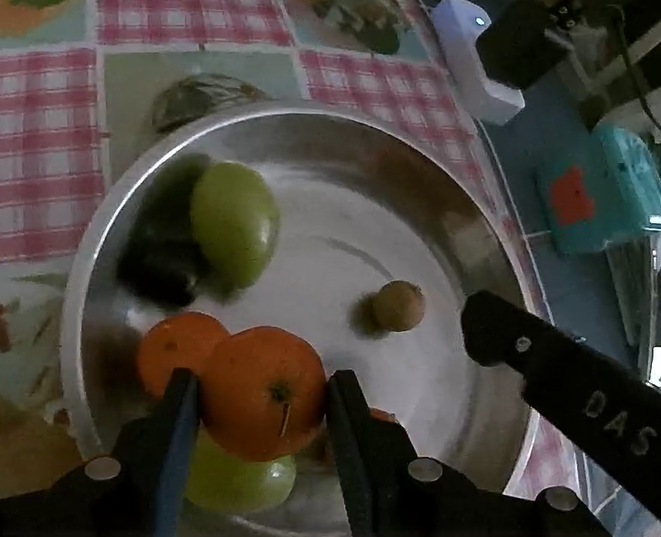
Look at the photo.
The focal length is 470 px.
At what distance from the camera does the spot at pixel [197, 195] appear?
18.6 centimetres
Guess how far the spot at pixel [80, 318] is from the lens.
14.5 centimetres
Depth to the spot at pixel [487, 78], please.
31.6 centimetres
